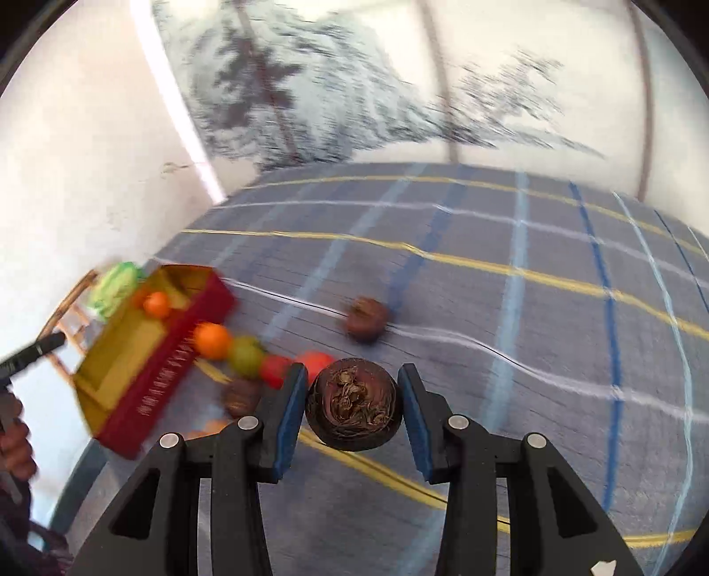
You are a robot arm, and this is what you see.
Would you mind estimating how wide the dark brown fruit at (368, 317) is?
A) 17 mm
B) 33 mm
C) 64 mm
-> B
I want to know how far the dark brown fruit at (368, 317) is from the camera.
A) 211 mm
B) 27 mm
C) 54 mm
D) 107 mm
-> A
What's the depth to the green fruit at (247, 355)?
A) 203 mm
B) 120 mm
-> A
